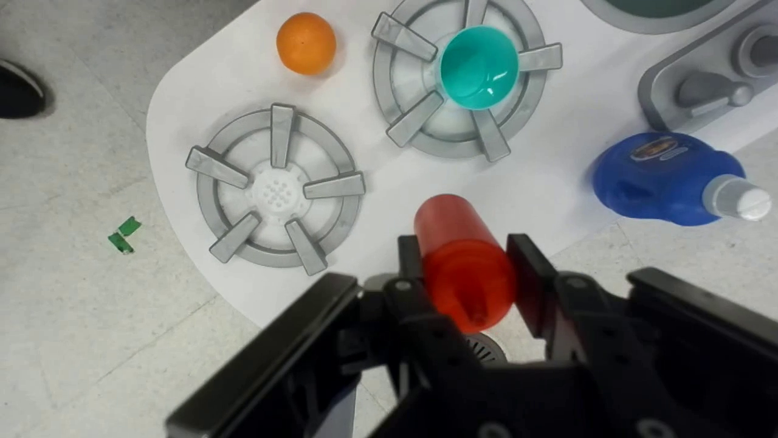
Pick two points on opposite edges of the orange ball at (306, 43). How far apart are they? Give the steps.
Actual span ~ 4.1 cm
Edge pixels: (276, 43), (335, 43)
Apparent span = 335 - 276 = 59 px
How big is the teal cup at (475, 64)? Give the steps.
Actual span ~ 4.8 cm
Edge pixels: (451, 40), (506, 95)
Apparent span = sqrt((506 - 451)**2 + (95 - 40)**2) = 78 px
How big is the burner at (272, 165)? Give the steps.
Actual span ~ 12.6 cm
Edge pixels: (257, 111), (301, 264)
Apparent span = sqrt((301 - 257)**2 + (264 - 111)**2) = 159 px
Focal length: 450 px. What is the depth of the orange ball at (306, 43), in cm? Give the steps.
Distance from the camera = focal length * actual span / apparent span = 450 * 4.1 / 59 = 31.3 cm
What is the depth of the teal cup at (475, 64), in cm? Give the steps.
Distance from the camera = focal length * actual span / apparent span = 450 * 4.8 / 78 = 27.7 cm
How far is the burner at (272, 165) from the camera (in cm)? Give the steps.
Distance from the camera = focal length * actual span / apparent span = 450 * 12.6 / 159 = 35.7 cm
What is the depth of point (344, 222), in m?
0.369
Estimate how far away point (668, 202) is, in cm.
27.8
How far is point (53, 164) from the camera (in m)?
0.822
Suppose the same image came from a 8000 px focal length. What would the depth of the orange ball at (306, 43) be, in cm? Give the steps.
Distance from the camera = focal length * actual span / apparent span = 8000 * 4.1 / 59 = 555.9 cm
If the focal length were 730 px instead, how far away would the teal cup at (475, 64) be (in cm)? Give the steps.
Distance from the camera = focal length * actual span / apparent span = 730 * 4.8 / 78 = 44.9 cm
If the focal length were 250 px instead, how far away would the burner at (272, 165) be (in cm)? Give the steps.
Distance from the camera = focal length * actual span / apparent span = 250 * 12.6 / 159 = 19.8 cm
